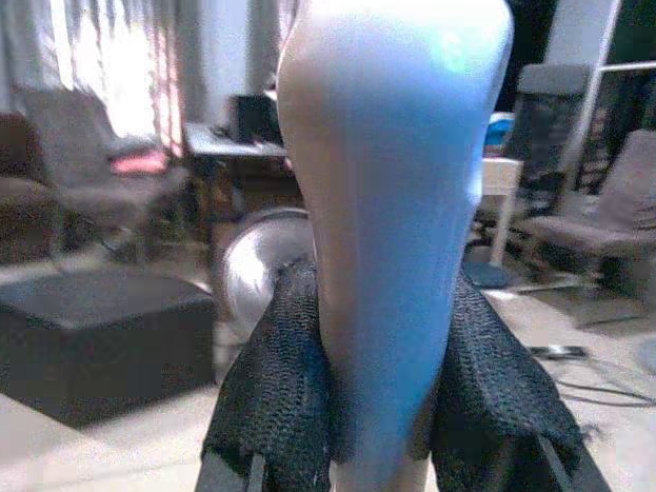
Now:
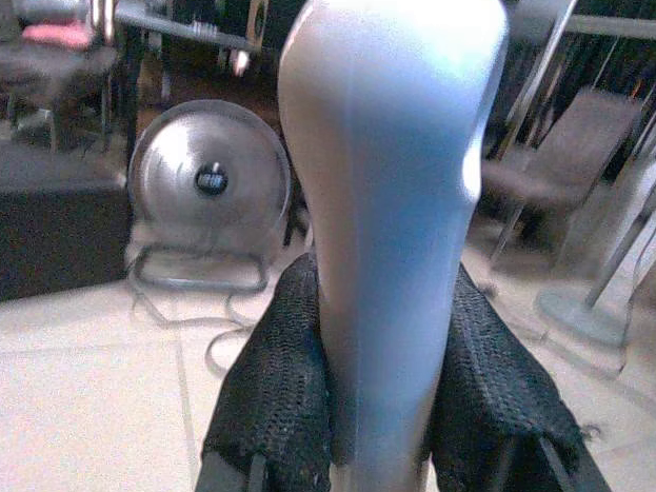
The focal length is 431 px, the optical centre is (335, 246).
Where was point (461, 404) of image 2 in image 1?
on the gripper
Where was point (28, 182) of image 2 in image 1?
[131, 306]
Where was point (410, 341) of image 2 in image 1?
moved
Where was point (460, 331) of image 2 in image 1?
on the gripper
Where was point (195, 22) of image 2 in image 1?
[257, 144]
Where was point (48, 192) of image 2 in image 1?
[148, 312]
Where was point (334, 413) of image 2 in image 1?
on the gripper
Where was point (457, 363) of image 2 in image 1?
on the gripper
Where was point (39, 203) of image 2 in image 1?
[140, 324]
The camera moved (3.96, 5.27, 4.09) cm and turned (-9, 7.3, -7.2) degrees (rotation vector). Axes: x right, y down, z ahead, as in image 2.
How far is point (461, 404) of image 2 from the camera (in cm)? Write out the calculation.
Same point in image 1: it moves with the camera, so can't triangulate
Depth by eye ≈ 6.2 cm
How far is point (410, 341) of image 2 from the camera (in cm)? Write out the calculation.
Same point in image 1: it moved, so can't triangulate
Depth by eye ≈ 5.8 cm
